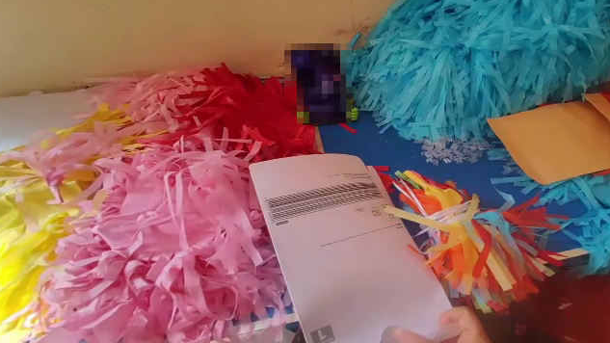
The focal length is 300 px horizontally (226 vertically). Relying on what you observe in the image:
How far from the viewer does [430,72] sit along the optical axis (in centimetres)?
44.2

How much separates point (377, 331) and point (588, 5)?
582 mm

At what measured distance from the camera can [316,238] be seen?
0.323 m

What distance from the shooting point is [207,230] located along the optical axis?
39.7 centimetres

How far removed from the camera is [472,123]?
471 mm

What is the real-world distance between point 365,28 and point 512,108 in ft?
1.144

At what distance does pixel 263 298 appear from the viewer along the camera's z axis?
1.199 ft

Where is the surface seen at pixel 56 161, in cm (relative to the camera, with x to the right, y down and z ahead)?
(-31.0, -1.9, 49.7)

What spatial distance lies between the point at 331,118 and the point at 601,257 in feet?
1.519

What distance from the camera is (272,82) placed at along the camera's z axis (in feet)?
2.153

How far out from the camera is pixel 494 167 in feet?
1.380

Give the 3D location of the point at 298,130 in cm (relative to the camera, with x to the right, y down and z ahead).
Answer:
(-0.7, -8.7, 49.9)

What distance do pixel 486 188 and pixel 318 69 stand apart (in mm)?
366

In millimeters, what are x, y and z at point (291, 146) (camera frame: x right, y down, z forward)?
(-17, -49, 472)

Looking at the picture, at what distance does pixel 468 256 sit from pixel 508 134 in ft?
0.928

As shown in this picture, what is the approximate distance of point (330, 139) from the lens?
0.525 meters

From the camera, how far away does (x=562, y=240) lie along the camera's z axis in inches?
12.89

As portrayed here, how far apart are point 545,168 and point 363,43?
45.5cm
